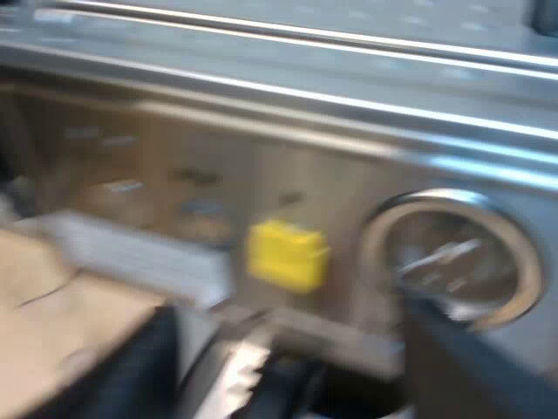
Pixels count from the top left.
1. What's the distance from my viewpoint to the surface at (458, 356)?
Approximately 104 mm.
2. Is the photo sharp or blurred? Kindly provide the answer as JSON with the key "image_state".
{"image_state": "blurred"}
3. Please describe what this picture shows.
The picture is a blurry close-up of a shiny metal appliance front with a round, metal-rimmed dial and a small yellow object, with dark gripper parts visible along the bottom edge.
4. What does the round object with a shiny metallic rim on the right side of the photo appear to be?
It appears to be a dial gauge set into a metal panel.
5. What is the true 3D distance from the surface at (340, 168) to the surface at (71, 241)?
The distance is about 115 mm.
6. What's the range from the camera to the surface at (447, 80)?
It's about 148 mm away.
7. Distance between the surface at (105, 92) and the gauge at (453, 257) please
Looks like 110 mm.
